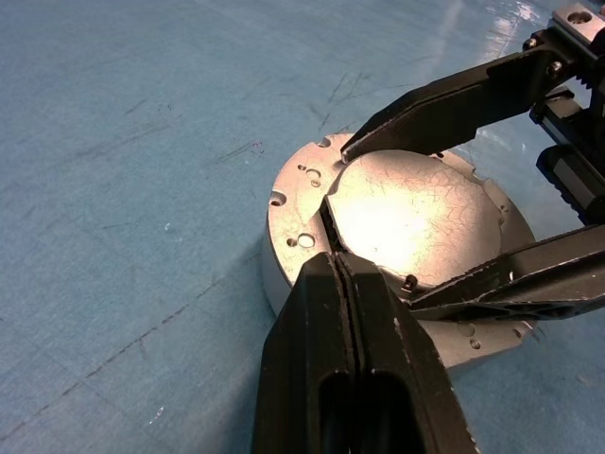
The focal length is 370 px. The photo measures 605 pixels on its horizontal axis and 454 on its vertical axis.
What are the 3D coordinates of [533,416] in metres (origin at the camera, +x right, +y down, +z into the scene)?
(0.089, 0.072, 0.140)

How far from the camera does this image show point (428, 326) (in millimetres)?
105

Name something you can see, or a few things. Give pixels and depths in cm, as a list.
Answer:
- lid (406, 213): 12.2 cm
- motor housing (300, 205): 12.0 cm

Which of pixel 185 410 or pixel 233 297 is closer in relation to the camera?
pixel 185 410

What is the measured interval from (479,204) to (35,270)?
0.553ft

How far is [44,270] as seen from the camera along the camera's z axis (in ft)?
0.471

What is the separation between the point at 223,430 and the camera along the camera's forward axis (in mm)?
120

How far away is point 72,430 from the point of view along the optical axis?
113 mm

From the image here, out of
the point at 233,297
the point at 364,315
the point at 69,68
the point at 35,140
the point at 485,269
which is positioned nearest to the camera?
the point at 364,315

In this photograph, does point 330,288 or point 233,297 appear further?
point 233,297

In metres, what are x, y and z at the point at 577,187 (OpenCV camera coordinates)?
(0.095, -0.014, 0.127)

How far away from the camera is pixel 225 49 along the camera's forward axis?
279mm

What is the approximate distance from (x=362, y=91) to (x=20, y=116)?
0.706ft

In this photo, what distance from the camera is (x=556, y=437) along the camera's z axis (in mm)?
137

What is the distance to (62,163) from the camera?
180 millimetres

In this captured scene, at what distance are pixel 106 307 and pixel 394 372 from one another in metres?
0.119

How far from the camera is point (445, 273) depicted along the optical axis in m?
0.110

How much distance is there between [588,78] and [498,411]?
12.4 cm
